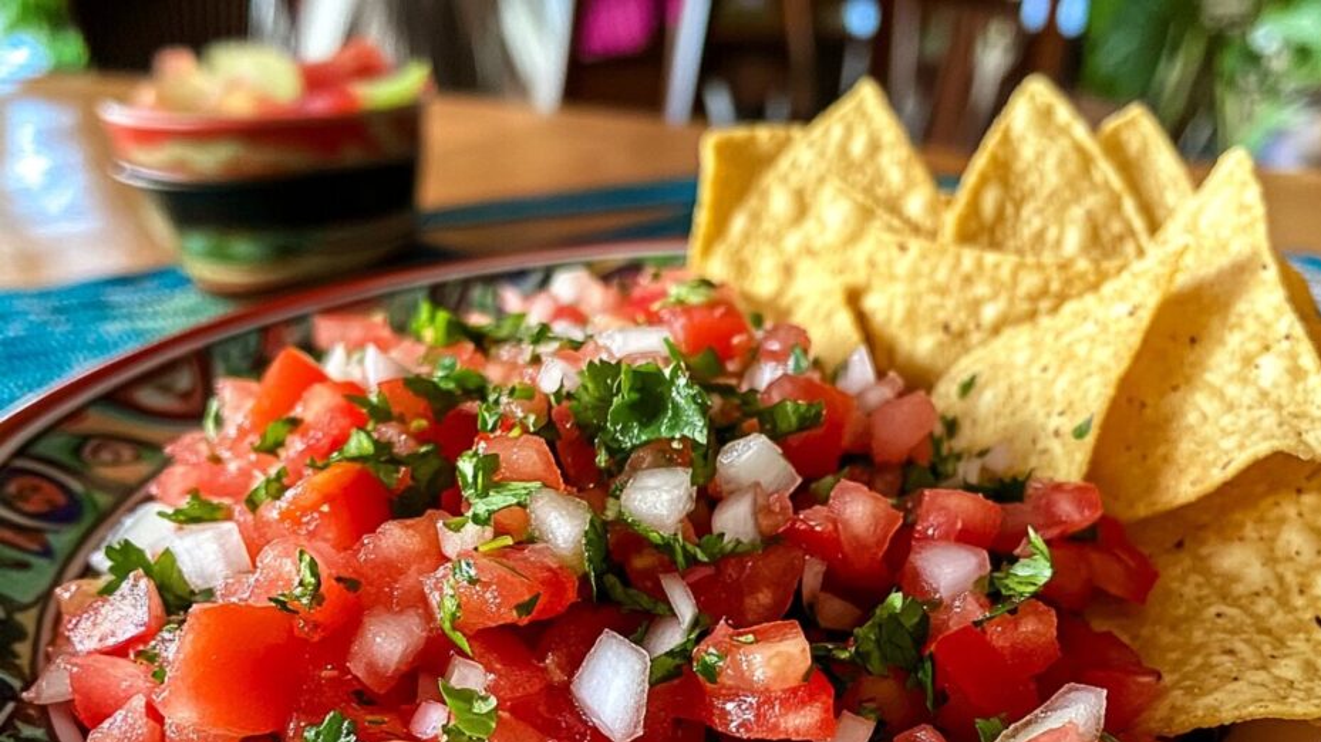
(1) which is nearer, the diced tomato located at [506, 589] or the tortilla chip located at [1264, 584]
Solution: The diced tomato
(2) Work out which of pixel [1011, 414] and the chopped white onion located at [613, 685] is closer to the camera.
Solution: The chopped white onion located at [613, 685]
(3) From where this photo was taken, how far away is the pico de gallo?
Solution: 250 mm
(4) Camera distance of the red tomato piece located at [233, 670]?
Solution: 250 mm
(5) Tell me the distance from the camera to pixel [916, 529].
Solution: 275 mm
(6) Can you tell how far pixel [734, 528] is from the camera?
Solution: 263 mm
(7) Estimate the camera's range to pixel [285, 611].
Solution: 255 mm
